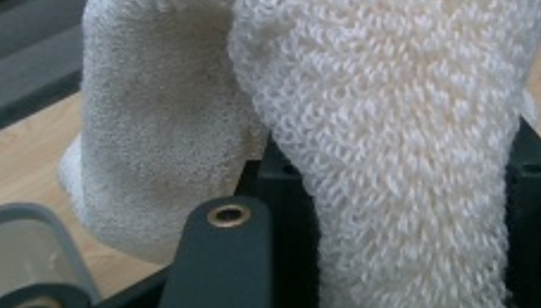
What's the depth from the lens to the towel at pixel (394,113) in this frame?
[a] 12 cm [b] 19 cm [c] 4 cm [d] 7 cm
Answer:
d
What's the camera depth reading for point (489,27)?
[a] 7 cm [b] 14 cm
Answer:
a
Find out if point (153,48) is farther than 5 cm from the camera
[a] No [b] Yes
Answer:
b
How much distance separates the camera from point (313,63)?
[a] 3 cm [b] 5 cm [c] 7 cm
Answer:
c
